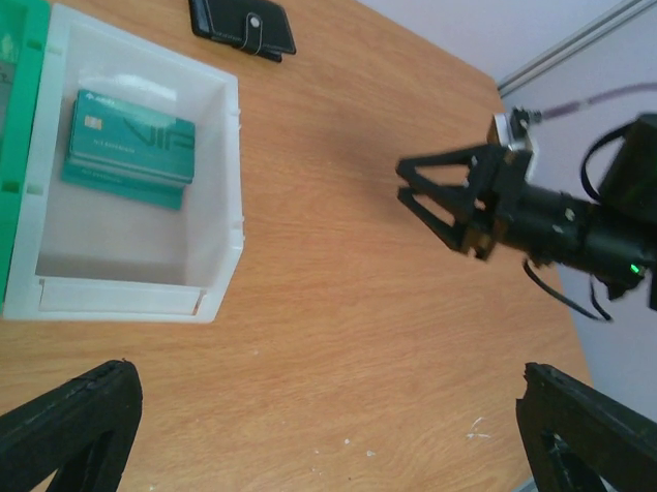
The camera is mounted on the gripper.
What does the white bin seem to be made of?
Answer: Plastic.
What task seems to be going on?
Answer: Robot arms seem to be handling or sorting cards between a bin and a wallet, though the exact step isn't clear.
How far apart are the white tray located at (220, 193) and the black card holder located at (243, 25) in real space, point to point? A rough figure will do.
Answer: 24 centimetres.
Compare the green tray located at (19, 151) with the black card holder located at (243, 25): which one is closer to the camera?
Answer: The green tray.
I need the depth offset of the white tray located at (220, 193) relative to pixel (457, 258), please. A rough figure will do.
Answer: -28 centimetres.
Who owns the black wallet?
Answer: Can't tell from the photo.
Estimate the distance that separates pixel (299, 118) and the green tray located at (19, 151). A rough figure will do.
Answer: 30 centimetres.
